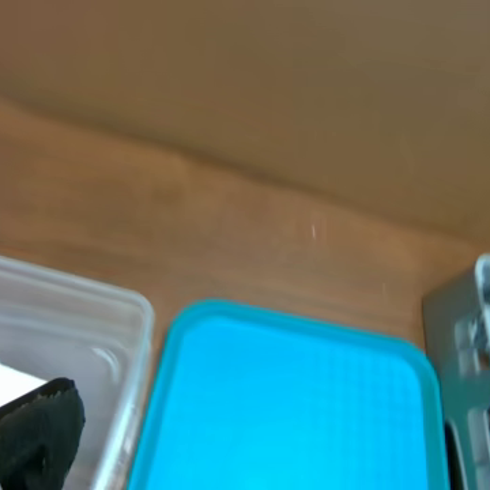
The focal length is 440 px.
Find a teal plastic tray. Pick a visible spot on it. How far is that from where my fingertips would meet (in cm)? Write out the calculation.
Where the fingertips would meet: pixel (288, 403), depth: about 9.5 cm
Teal plastic tray: pixel (297, 399), depth: about 45.6 cm
Forward = object depth - fingertip depth = 45.6 - 9.5 = 36.1 cm
Right of the fingertips: about 0.5 cm
Down from the fingertips: about 12.4 cm
Straight-line distance = sqrt(forward^2 + right^2 + down^2) = sqrt(36.1^2 + 0.5^2 + 12.4^2) = 38.2 cm
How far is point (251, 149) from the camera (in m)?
0.570
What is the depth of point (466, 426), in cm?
44.6
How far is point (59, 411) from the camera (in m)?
0.086
